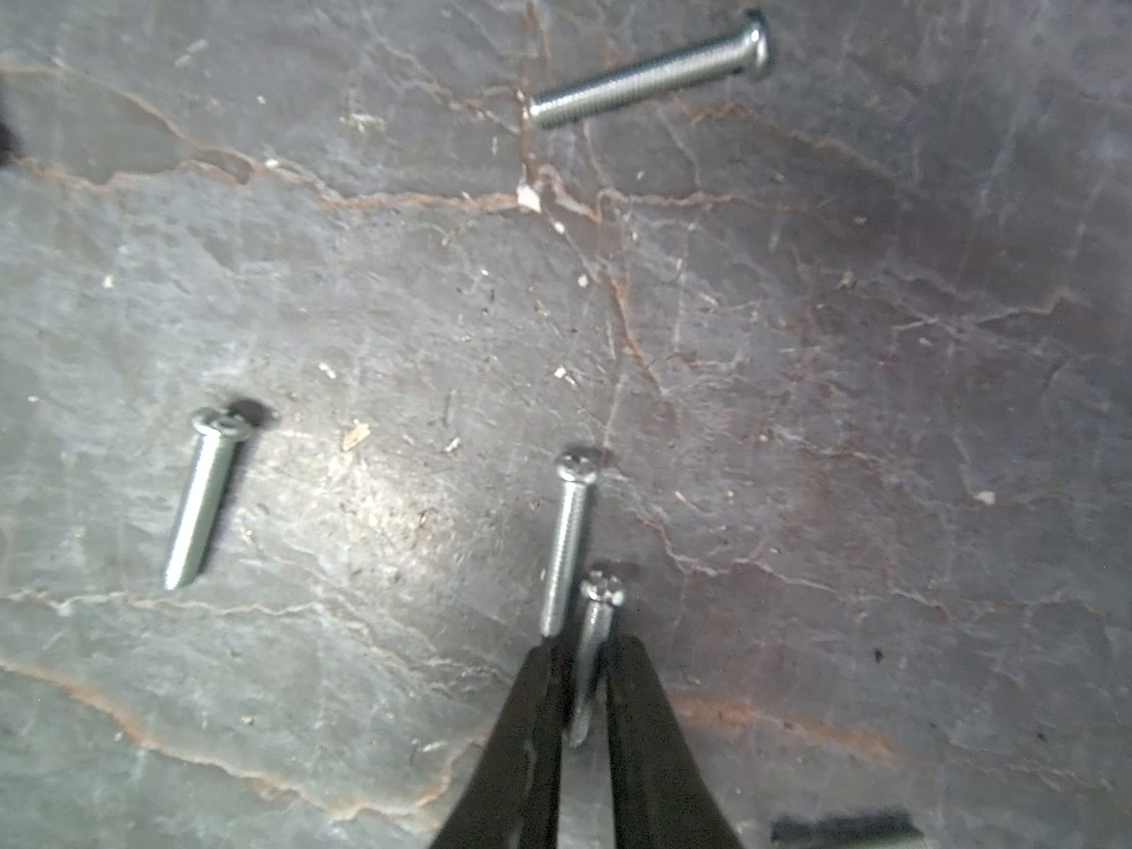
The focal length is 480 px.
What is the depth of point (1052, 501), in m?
0.103
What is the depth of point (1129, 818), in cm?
11.2
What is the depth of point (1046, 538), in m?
0.104
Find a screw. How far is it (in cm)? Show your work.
Pixel: (731, 54)
Edges: (542, 127), (767, 39)
Span in the image = sqrt((767 - 542)^2 + (127 - 39)^2) = 242 px
True span ≈ 4.3 cm
Depth = focal length * true span / span in the image = 480 * 4.3 / 242 = 8.5 cm
